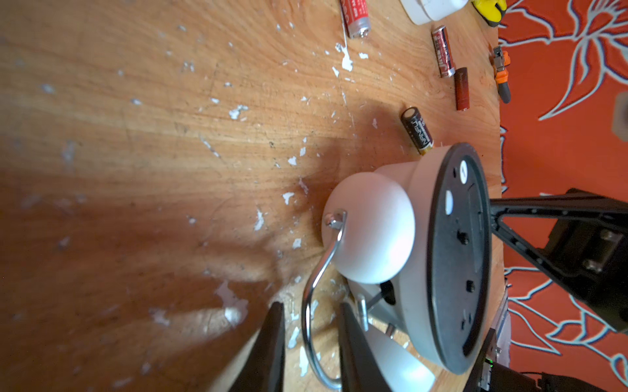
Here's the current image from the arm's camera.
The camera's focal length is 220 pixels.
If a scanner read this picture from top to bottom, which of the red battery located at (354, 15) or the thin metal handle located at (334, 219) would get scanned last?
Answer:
the thin metal handle
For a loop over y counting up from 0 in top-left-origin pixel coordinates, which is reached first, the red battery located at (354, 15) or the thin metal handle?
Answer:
the red battery
